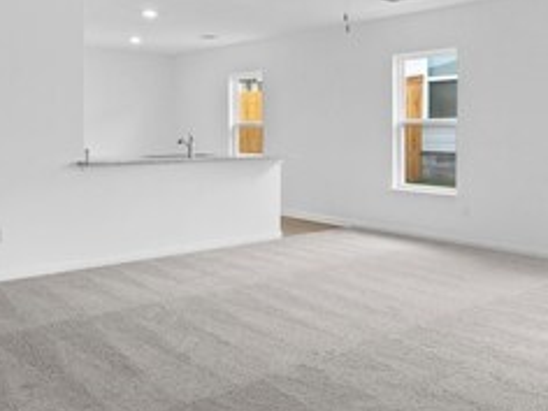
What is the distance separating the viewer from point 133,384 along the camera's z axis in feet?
10.9

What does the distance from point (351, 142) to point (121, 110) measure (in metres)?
4.65

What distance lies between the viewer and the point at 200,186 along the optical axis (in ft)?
22.1

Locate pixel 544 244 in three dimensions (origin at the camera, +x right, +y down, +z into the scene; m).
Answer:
(2.64, 0.38, 5.95)

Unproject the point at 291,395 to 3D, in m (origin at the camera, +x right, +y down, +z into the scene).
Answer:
(0.11, 0.85, 3.06)

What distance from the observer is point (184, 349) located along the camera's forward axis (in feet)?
12.4

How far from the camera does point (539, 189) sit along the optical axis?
593 centimetres

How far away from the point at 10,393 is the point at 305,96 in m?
6.16

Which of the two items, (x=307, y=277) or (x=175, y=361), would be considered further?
(x=307, y=277)

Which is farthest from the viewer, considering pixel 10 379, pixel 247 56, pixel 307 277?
pixel 247 56

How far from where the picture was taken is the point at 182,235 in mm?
6646

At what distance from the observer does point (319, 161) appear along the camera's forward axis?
28.3ft

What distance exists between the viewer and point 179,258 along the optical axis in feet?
20.8

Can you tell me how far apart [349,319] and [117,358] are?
140 centimetres

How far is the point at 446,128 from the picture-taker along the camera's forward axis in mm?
7178

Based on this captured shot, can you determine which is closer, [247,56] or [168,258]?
[168,258]

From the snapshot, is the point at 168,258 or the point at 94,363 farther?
the point at 168,258

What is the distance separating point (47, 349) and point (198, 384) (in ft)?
3.51

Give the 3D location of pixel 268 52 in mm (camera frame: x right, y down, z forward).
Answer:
(-37, -2247, 9280)

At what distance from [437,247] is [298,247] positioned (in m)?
1.45

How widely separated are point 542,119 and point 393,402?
3.96 meters

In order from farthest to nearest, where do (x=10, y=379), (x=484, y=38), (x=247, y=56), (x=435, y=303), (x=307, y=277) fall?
(x=247, y=56), (x=484, y=38), (x=307, y=277), (x=435, y=303), (x=10, y=379)

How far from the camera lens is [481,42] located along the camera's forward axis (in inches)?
250
